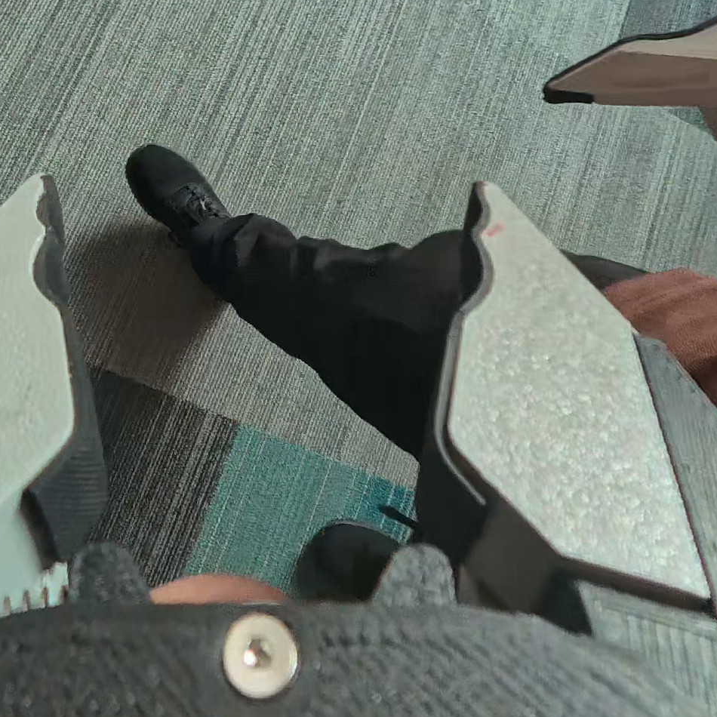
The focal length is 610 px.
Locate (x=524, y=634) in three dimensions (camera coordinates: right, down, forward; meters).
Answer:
(0.013, 0.022, 0.060)

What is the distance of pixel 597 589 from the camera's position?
0.069 m

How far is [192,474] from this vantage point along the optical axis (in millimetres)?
1045

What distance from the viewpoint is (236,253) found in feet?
2.507

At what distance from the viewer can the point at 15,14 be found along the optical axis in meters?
0.860

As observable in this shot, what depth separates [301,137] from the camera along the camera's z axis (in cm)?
106.1

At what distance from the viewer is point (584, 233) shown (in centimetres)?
128.6

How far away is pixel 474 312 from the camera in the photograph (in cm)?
9.5

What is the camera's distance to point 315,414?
3.653 ft

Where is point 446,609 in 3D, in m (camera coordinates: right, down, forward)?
(0.007, 0.020, 0.060)

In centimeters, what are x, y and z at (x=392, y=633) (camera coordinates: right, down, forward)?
(0.2, 2.2, 5.8)

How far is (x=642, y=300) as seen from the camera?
1.241 ft
